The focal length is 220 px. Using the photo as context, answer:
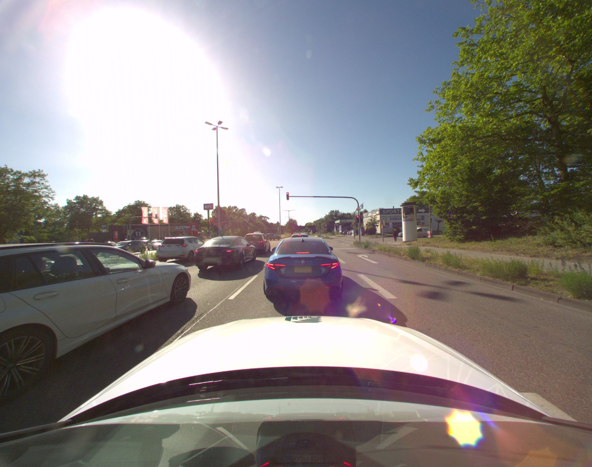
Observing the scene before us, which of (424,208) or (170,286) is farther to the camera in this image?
(424,208)

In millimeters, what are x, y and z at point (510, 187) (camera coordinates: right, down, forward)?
(10664, -2249, 11210)

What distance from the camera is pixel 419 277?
24.3 feet

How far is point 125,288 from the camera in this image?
134 inches

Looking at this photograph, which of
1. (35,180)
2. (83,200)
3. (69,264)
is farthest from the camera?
(83,200)

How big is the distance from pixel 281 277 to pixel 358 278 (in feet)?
12.0

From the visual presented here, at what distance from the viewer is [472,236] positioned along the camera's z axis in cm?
1430

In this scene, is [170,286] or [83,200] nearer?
[170,286]

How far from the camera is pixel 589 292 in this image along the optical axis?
175 inches

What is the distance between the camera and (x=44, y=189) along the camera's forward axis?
21833 millimetres

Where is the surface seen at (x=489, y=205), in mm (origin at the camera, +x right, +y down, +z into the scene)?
(11003, -1522, 12899)

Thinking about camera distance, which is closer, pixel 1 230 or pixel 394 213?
pixel 1 230

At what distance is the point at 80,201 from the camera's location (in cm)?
7462

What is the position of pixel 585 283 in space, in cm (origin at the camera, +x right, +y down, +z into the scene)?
(577, 103, 449)

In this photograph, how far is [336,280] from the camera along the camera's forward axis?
4.75 m

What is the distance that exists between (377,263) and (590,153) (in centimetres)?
1093

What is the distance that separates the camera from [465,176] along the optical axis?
51.0ft

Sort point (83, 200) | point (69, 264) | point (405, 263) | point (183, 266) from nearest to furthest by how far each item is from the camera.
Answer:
point (69, 264)
point (183, 266)
point (405, 263)
point (83, 200)

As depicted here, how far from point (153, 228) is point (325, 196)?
65.9m

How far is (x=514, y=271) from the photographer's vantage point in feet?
20.2

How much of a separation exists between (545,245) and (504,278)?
6568 millimetres

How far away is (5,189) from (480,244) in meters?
36.4

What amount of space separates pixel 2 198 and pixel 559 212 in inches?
1553
